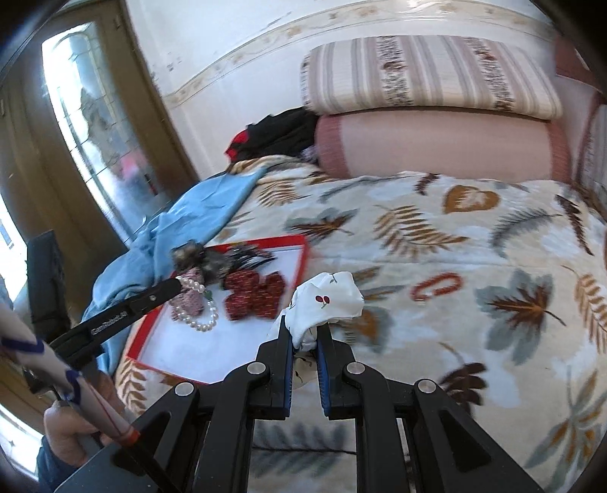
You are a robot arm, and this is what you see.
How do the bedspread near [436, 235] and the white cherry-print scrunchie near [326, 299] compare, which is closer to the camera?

white cherry-print scrunchie

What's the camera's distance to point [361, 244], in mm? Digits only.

371

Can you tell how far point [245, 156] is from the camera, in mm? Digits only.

833

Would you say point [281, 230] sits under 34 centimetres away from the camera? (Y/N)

N.

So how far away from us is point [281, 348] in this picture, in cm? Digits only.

9.1

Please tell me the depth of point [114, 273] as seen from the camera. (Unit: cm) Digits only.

49.6

